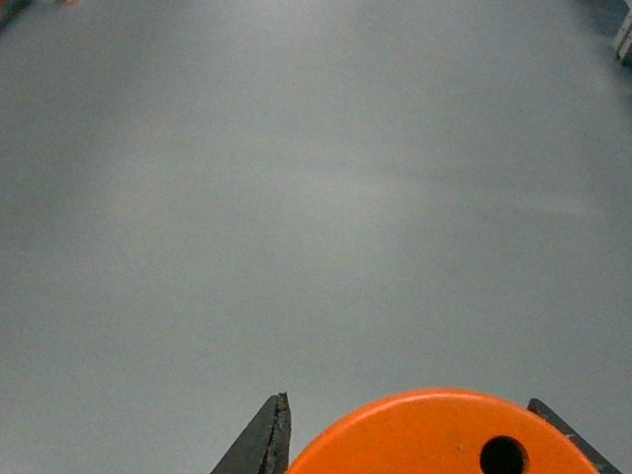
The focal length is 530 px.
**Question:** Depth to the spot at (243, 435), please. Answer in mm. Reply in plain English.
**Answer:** The depth is 83 millimetres.

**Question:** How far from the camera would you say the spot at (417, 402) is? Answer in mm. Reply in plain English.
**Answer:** Roughly 64 millimetres from the viewpoint.

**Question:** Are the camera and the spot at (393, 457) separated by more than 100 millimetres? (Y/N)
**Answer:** N.

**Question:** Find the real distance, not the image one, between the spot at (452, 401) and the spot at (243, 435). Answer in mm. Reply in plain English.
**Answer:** About 36 millimetres, straight-line.

